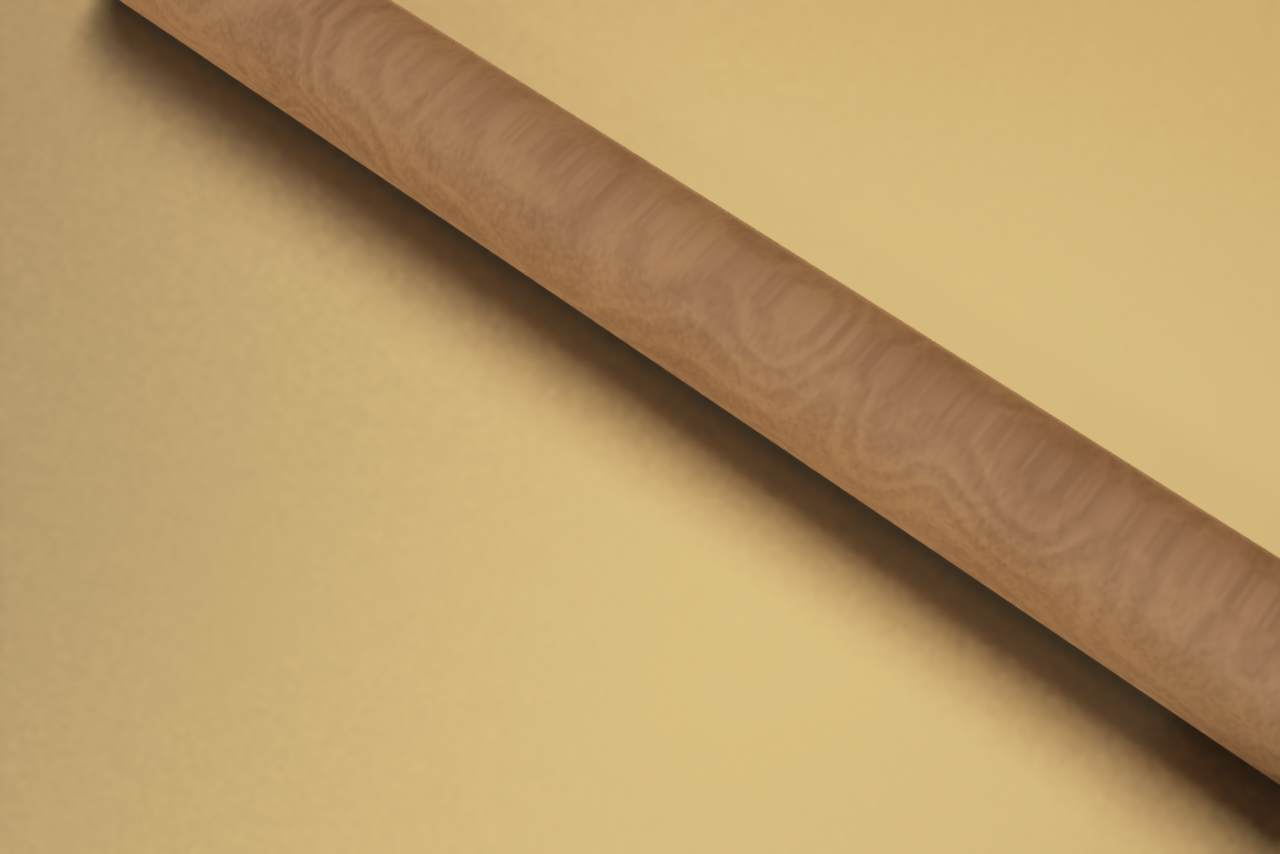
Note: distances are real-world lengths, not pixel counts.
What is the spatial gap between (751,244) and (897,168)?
0.164ft

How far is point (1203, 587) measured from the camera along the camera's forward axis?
21.6 centimetres

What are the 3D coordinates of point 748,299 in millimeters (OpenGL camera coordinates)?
(15, 18, -239)

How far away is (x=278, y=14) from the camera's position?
26.9 cm

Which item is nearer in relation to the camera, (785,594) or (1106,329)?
(785,594)

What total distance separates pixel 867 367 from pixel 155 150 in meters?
0.131

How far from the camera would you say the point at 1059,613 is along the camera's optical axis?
0.226 meters

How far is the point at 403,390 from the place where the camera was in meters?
0.261

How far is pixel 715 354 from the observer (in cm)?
24.2

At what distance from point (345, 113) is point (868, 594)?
110 mm

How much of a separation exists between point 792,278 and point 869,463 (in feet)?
0.096

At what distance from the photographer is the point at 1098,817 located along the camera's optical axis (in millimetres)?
227

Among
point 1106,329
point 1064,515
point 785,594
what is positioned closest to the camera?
point 1064,515

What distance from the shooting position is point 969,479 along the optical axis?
0.227 metres

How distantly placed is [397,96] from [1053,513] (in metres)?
0.117

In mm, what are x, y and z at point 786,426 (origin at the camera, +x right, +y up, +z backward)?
(21, 0, -240)

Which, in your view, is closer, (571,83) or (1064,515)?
(1064,515)

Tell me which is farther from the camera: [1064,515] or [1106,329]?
[1106,329]

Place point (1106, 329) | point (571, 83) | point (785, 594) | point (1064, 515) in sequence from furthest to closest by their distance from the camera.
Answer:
point (571, 83) → point (1106, 329) → point (785, 594) → point (1064, 515)

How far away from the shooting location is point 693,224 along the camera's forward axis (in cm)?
24.6

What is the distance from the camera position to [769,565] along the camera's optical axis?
24.6 cm

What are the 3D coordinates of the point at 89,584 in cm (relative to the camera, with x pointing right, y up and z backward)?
(-7.9, -2.3, -24.4)

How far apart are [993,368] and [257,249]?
4.71 inches
